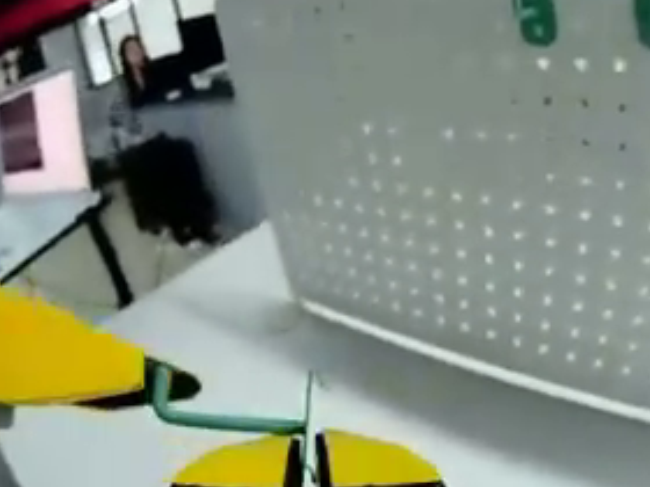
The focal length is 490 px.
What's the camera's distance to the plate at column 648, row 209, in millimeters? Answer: I'd say 269 millimeters.
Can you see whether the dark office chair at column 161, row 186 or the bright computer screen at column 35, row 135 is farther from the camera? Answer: The dark office chair, by depth.
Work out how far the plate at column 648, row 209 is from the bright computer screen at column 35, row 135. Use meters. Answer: They're about 0.954 meters apart.
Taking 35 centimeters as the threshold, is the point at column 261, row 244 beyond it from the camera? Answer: Yep.
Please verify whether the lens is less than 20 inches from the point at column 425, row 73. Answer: Yep.
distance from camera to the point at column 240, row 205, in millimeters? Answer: Looks like 2692 millimeters.
